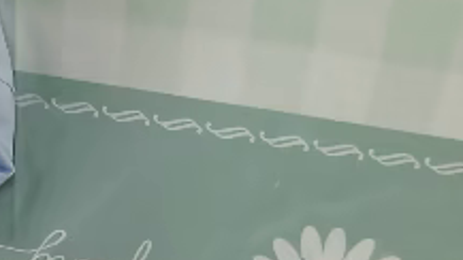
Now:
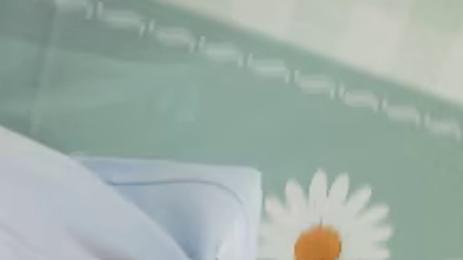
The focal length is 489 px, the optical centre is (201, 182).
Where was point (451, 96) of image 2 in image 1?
[461, 130]
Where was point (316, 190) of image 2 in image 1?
[311, 247]
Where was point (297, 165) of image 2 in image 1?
[284, 220]
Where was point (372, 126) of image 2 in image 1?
[365, 172]
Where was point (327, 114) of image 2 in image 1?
[309, 163]
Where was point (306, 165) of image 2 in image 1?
[294, 220]
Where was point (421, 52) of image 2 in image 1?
[412, 84]
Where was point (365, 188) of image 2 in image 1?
[369, 241]
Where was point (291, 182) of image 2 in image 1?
[280, 239]
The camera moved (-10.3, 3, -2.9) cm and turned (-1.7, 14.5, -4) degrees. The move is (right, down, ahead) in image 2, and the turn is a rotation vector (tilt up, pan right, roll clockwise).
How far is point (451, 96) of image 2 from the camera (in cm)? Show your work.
Match in image 1: (461, 130)
Lens distortion: small
With the camera's turn undone = (461, 130) rotated by (1.7, -14.5, 4) degrees = (322, 133)
Disparity in x = 322 - 451 = -129 px
Pixels from centre = 322 - 201 = 121 px
Depth = (focal length · move right - pixels from centre · move ahead) / disparity = (489 · (-10.3) - 121 · (-2.9)) / (-129) = (-5036.7 - (-350.9)) / (-129) = -4685.8 / (-129) = 36.3 cm
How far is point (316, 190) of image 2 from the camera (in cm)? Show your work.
Match in image 1: (311, 247)
Lens distortion: small
With the camera's turn undone = (311, 247) rotated by (1.7, -14.5, 4) degrees = (181, 234)
Disparity in x = 181 - 316 = -135 px
Pixels from centre = 181 - 201 = -20 px
Depth = (focal length · move right - pixels from centre · move ahead) / disparity = (489 · (-10.3) - (-20) · (-2.9)) / (-135) = (-5036.7 - 58) / (-135) = -5094.7 / (-135) = 37.7 cm
